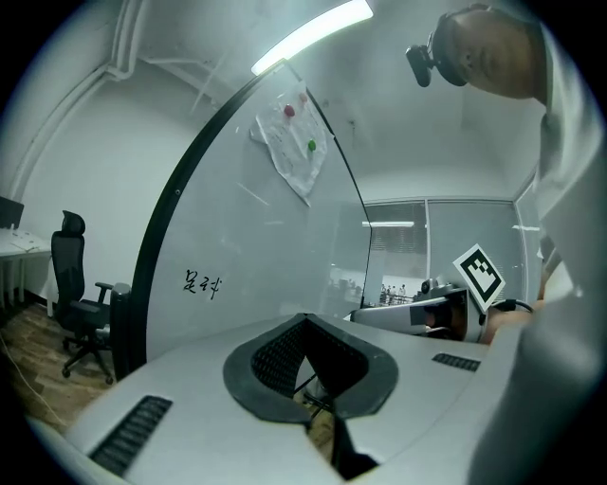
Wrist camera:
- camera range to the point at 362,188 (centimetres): 203
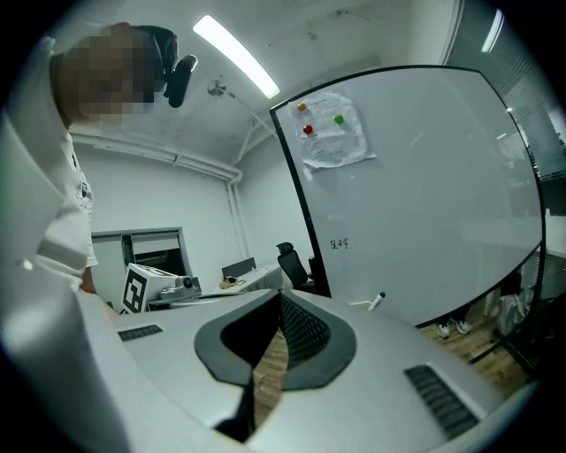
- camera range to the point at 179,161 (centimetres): 173
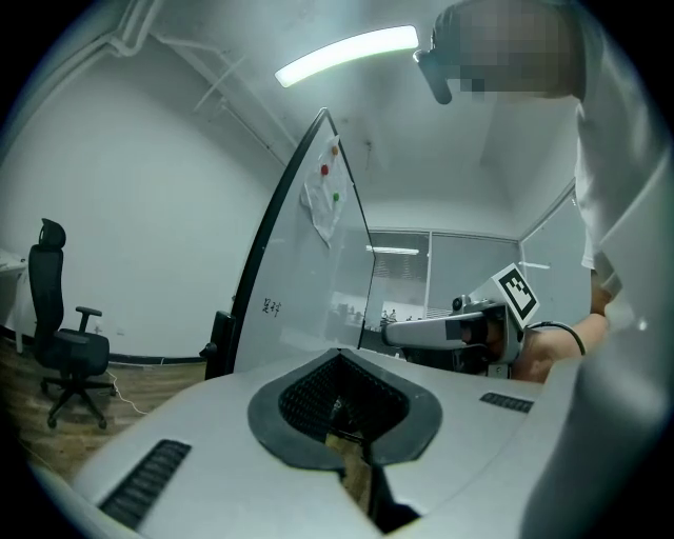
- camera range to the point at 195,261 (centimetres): 148
